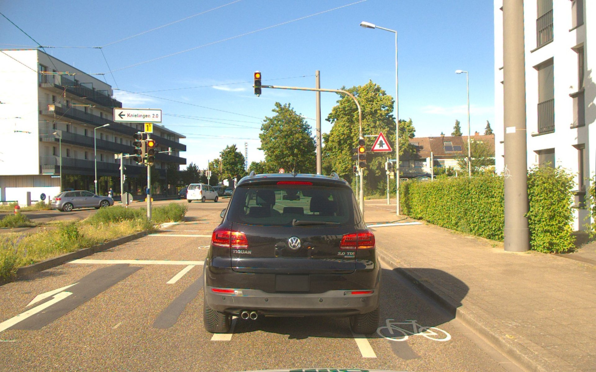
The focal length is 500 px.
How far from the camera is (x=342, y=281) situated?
4.68 m

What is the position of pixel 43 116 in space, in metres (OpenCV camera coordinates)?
(-29.18, -7.12, 56.46)

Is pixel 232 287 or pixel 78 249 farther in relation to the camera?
pixel 78 249

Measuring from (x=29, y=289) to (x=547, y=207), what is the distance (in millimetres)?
9749

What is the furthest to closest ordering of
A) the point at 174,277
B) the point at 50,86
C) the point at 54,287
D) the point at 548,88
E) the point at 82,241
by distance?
the point at 50,86, the point at 548,88, the point at 82,241, the point at 174,277, the point at 54,287

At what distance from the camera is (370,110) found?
49523 millimetres

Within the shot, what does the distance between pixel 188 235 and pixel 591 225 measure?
441 inches

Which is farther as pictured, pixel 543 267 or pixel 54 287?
pixel 543 267

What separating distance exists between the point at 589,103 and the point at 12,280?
49.2 ft

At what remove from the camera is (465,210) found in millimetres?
14812

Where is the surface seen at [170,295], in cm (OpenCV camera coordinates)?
(-188, 152, 710)

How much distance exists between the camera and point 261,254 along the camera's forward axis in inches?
183

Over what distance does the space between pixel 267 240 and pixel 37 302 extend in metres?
3.78

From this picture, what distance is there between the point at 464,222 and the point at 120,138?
239ft

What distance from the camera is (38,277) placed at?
8219 mm

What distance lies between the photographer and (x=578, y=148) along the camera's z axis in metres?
15.4

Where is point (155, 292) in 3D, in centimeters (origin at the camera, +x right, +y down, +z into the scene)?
(-213, 152, 728)

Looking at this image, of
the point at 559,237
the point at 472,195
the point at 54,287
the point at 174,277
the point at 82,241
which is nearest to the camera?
the point at 54,287

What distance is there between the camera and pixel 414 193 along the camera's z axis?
20.8 metres

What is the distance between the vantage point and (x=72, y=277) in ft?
27.3

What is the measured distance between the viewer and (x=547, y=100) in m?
17.3

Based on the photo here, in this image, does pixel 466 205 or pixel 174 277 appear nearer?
pixel 174 277

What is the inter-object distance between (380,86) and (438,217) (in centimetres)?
3639
